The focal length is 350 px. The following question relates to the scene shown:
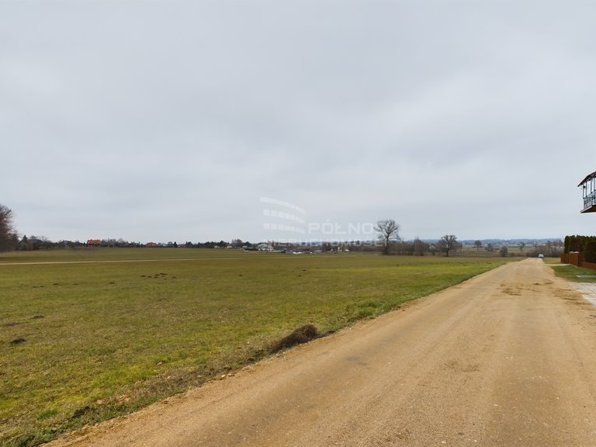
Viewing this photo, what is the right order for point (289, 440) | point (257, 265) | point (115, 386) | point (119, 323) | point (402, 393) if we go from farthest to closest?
point (257, 265) → point (119, 323) → point (115, 386) → point (402, 393) → point (289, 440)

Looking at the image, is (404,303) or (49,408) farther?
(404,303)

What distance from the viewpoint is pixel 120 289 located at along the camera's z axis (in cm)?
2076

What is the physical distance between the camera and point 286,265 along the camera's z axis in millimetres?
49427

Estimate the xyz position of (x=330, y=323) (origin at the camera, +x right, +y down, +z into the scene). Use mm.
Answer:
(839, 2538, 8857)

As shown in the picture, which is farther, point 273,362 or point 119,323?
point 119,323

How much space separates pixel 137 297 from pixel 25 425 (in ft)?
44.6

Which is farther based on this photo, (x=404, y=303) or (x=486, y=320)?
(x=404, y=303)

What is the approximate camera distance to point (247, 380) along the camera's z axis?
16.2 ft

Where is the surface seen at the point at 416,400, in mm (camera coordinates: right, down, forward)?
(1344, 2004, 3895)

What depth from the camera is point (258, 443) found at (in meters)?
3.18

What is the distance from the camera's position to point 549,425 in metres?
3.20

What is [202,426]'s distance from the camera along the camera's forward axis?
11.8 ft

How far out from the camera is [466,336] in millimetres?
6763

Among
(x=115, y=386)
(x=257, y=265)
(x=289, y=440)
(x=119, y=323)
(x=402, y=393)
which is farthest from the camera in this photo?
(x=257, y=265)

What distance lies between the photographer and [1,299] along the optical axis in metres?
17.1

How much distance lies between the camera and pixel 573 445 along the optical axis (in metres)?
2.87

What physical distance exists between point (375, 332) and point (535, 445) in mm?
4593

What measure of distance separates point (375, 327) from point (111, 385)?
16.9 ft

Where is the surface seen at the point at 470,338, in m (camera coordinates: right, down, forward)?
(3.34, 2.22, 6.57)

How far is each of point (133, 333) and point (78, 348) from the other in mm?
1528

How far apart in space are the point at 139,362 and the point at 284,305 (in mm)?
7164

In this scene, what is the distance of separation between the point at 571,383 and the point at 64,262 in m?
66.8
